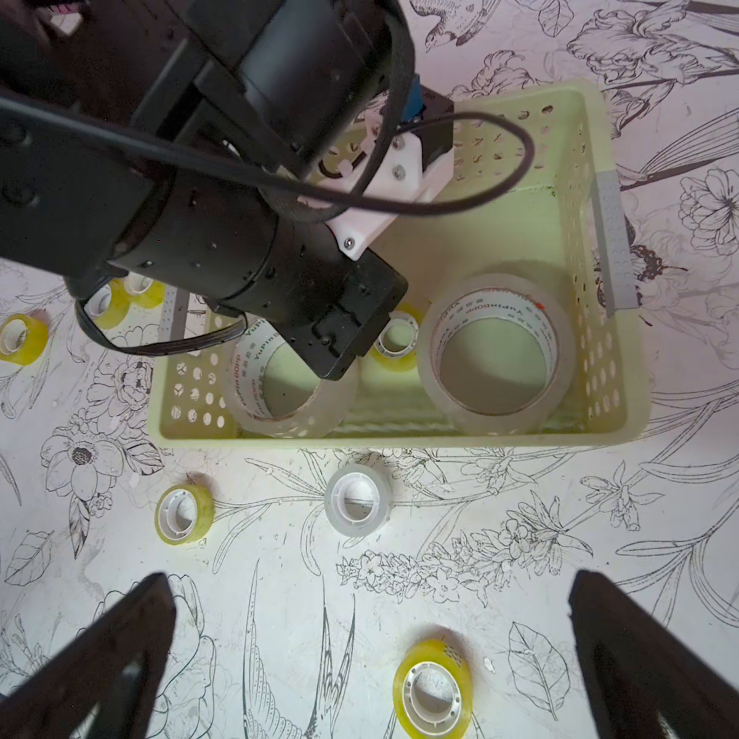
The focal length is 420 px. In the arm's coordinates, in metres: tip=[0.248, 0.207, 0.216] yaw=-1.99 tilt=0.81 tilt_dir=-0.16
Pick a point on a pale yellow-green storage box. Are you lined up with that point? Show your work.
Pale yellow-green storage box: pixel (538, 234)
Spot straight below the gripper: (455, 539)
Offset right in the picture ≈ 0.076 m
Offset up in the picture ≈ 0.210 m
Picture right, in the arm's axes = (cos(yaw), sin(yaw)) = (cos(-1.99), sin(-1.99)) = (-0.407, -0.913)
Picture up, in the arm's axes = (-sin(yaw), cos(yaw)) = (0.913, -0.407)
Move = offset right * picture right + offset up * picture up = 0.076 * (-0.407, -0.913) + 0.210 * (0.913, -0.407) = (0.161, -0.155) m
Target = tip + move = (0.248, 0.207) + (0.161, -0.155) = (0.409, 0.052) m
Length of the move = sqrt(0.161^2 + (-0.155)^2) = 0.223 m
Lined up (within 0.02 m)? 0.223 >= 0.02, so no
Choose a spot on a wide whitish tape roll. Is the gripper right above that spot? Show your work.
Wide whitish tape roll: pixel (489, 296)
Spot straight below the gripper: (455, 539)
Offset right in the picture ≈ 0.034 m
Offset up in the picture ≈ 0.148 m
Picture right, in the arm's axes = (cos(yaw), sin(yaw)) = (cos(-1.99), sin(-1.99)) = (-0.407, -0.913)
Picture up, in the arm's axes = (-sin(yaw), cos(yaw)) = (0.913, -0.407)
Move = offset right * picture right + offset up * picture up = 0.034 * (-0.407, -0.913) + 0.148 * (0.913, -0.407) = (0.121, -0.091) m
Target = tip + move = (0.248, 0.207) + (0.121, -0.091) = (0.369, 0.116) m
Length of the move = sqrt(0.121^2 + (-0.091)^2) = 0.151 m
Lined up (within 0.02 m)? 0.151 >= 0.02, so no
